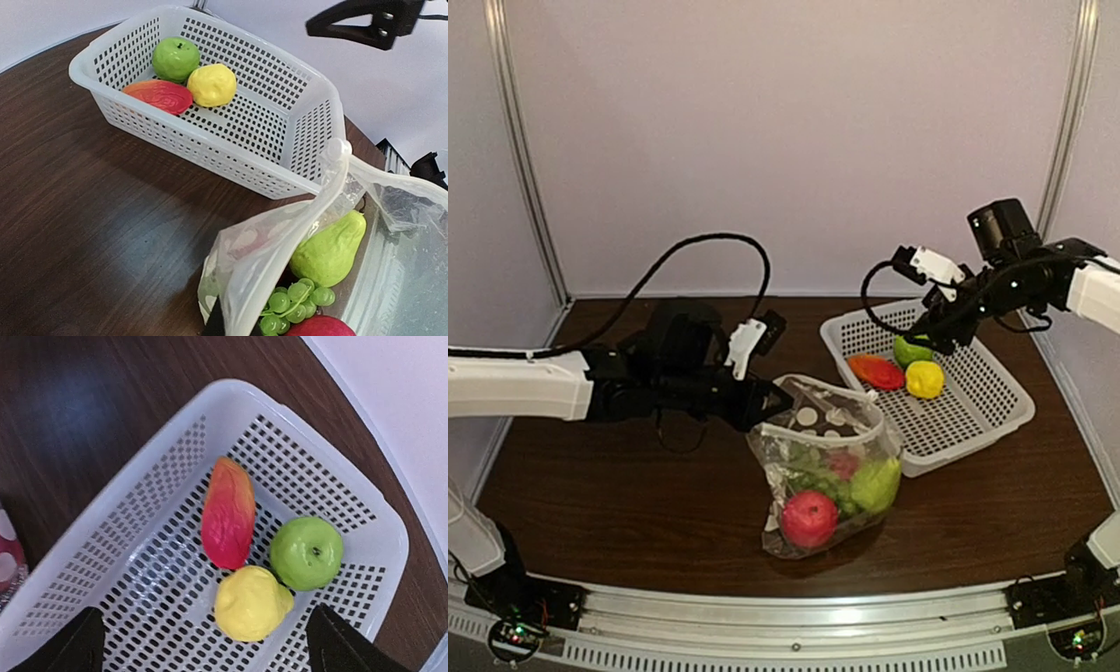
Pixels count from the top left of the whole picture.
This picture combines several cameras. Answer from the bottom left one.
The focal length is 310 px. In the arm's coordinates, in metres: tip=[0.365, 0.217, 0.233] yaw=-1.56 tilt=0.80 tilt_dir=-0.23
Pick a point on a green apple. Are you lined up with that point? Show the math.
Green apple: at (307, 552)
Spot straight below the gripper: (155, 590)
Gap right in the image ≈ 0.133 m
Gap up in the image ≈ 0.033 m
Image right, in the arm's axes = (cos(yaw), sin(yaw)) = (cos(-1.56), sin(-1.56)) = (0.011, -1.000)
Image up, in the arm's axes = (-sin(yaw), cos(yaw)) = (1.000, 0.011)
Move = gap right × image right + gap up × image up = 0.133 × (0.011, -1.000) + 0.033 × (1.000, 0.011) = (0.034, -0.133) m
Goal = tip + move = (0.365, 0.217) + (0.034, -0.133) = (0.399, 0.084) m
Length of the move = √(0.034² + (-0.133)²) = 0.137 m
Lined up (within 0.02 m)? 0.137 ≥ 0.02, so no
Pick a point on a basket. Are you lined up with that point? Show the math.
Basket: at (134, 486)
Spot straight below the gripper: (155, 590)
Gap right in the image ≈ -0.025 m
Gap up in the image ≈ 0.082 m
Image right, in the arm's axes = (cos(yaw), sin(yaw)) = (cos(-1.56), sin(-1.56)) = (0.011, -1.000)
Image up, in the arm's axes = (-sin(yaw), cos(yaw)) = (1.000, 0.011)
Move = gap right × image right + gap up × image up = -0.025 × (0.011, -1.000) + 0.082 × (1.000, 0.011) = (0.082, 0.026) m
Goal = tip + move = (0.365, 0.217) + (0.082, 0.026) = (0.447, 0.243) m
Length of the move = √(0.082² + 0.026²) = 0.086 m
Lined up (within 0.02 m)? 0.086 ≥ 0.02, so no
